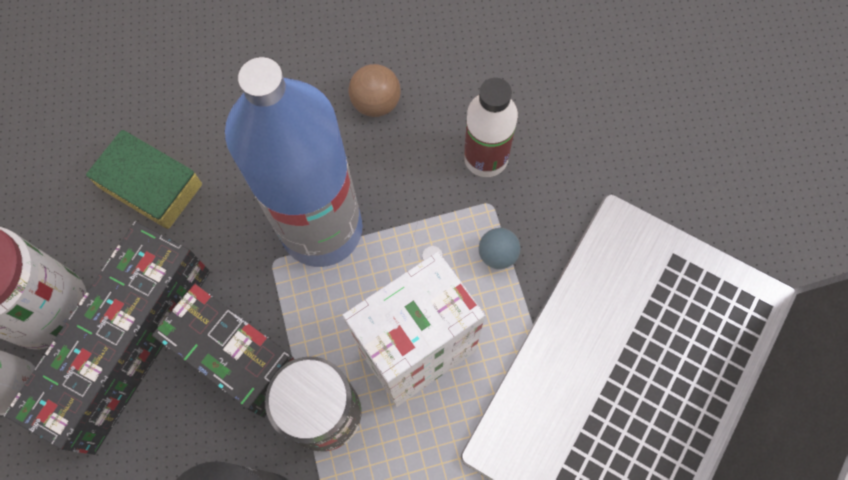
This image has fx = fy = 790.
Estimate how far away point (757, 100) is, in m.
0.885
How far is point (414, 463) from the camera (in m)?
0.761
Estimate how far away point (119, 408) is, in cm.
77.2
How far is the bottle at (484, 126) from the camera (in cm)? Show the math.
Physical span ~ 4.7 cm
Endpoints: (466, 124), (514, 130)
Span in pixels = sqrt((514 - 466)**2 + (130 - 124)**2) = 48 px
Distance from the camera = focal length * physical span / span in pixels = 790 * 4.7 / 48 = 77.4 cm
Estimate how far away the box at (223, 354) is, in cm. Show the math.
Physical span ~ 6.1 cm
Endpoints: (207, 377), (247, 323)
Span in pixels = sqrt((247 - 207)**2 + (377 - 323)**2) = 67 px
Distance from the camera = focal length * physical span / span in pixels = 790 * 6.1 / 67 = 71.9 cm
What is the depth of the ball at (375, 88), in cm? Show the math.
Physical span ~ 5.5 cm
Endpoints: (356, 108), (392, 72)
Span in pixels = sqrt((392 - 356)**2 + (108 - 72)**2) = 51 px
Distance from the camera = focal length * physical span / span in pixels = 790 * 5.5 / 51 = 85.2 cm
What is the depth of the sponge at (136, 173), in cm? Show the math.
Physical span ~ 10.2 cm
Endpoints: (103, 153), (186, 203)
Span in pixels = sqrt((186 - 103)**2 + (203 - 153)**2) = 97 px
Distance from the camera = focal length * physical span / span in pixels = 790 * 10.2 / 97 = 83.1 cm
